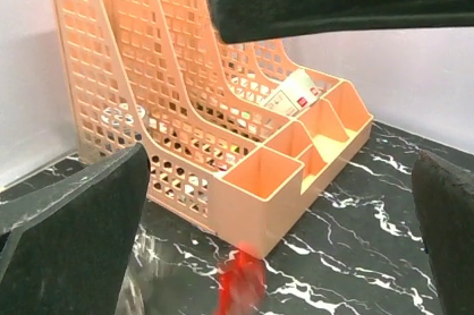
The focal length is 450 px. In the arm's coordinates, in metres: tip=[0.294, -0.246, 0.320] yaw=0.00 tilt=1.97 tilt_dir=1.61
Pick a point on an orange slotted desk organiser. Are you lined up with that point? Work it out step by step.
Orange slotted desk organiser: at (239, 168)
Where the gripper would land if lowered vertically: (277, 162)
Gap right in the image ≈ -0.034 m
Gap up in the image ≈ 0.303 m
Image right, in the arm's axes = (cos(yaw), sin(yaw)) = (cos(0.00), sin(0.00)) = (1.000, 0.000)
Image up, in the arm's axes = (-sin(yaw), cos(yaw)) = (0.000, 1.000)
Move = gap right × image right + gap up × image up = -0.034 × (1.000, 0.000) + 0.303 × (0.000, 1.000) = (-0.034, 0.303) m
New position = tip + move = (0.294, -0.246) + (-0.034, 0.303) = (0.260, 0.057) m
Distance to move = √((-0.034)² + 0.303²) = 0.305 m
Lined up (within 0.02 m)? 0.305 ≥ 0.02, so no
